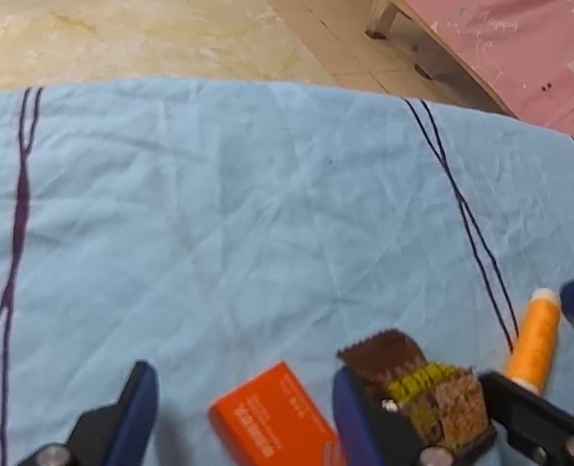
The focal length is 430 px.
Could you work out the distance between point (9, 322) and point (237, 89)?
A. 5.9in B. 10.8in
A
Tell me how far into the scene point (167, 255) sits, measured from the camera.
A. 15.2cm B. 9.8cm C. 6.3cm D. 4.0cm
A
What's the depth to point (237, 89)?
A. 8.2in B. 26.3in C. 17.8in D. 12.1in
A
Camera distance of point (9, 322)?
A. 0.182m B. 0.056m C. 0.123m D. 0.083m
C
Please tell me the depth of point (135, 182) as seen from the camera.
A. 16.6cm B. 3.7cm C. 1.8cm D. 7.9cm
A
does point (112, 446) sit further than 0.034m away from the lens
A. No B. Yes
B
